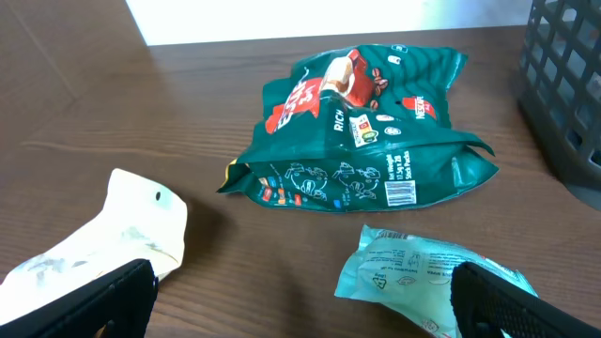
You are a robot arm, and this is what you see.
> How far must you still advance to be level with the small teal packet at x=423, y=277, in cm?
I'd say 6.6 cm.
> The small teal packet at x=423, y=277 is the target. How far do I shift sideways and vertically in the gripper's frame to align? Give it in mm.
You'd move 74 mm to the right and 68 mm down.
